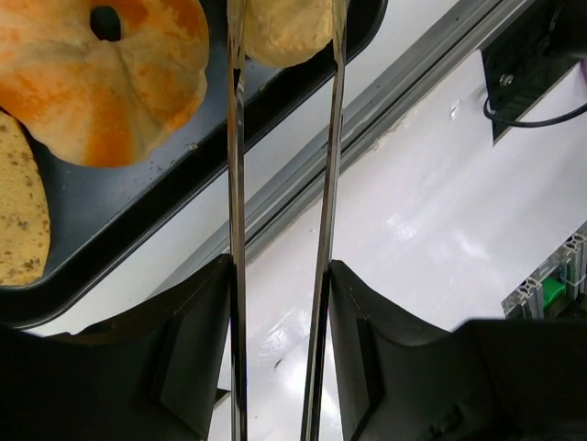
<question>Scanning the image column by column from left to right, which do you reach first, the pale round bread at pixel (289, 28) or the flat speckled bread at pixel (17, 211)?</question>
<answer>the flat speckled bread</answer>
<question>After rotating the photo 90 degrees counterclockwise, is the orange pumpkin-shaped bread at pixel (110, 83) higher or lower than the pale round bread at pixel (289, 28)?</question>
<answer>lower</answer>
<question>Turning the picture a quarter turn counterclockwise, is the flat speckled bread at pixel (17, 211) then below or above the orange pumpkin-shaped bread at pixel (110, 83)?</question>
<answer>below</answer>
